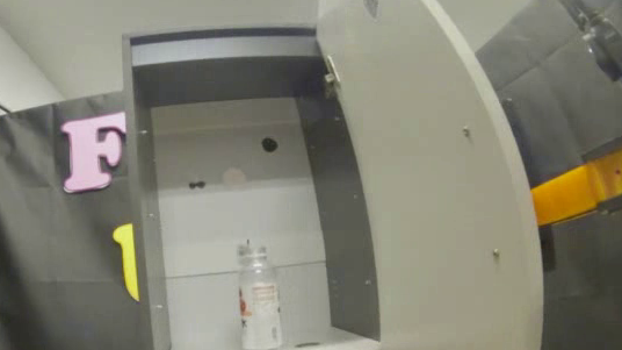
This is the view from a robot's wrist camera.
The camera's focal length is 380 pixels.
What's the camera's distance to pixel (312, 194)? Roughly is fine. Answer: Approximately 10 inches.
What's the camera's distance to pixel (246, 78)? Roughly is fine. Answer: Approximately 9 inches.
What's the camera's distance to pixel (289, 64)? Roughly is fine. Answer: Approximately 8 inches.
What's the camera's distance to pixel (103, 230)? Roughly is fine. Answer: Approximately 12 inches.
What's the camera's distance to pixel (211, 154)? Roughly is fine. Answer: Approximately 10 inches.
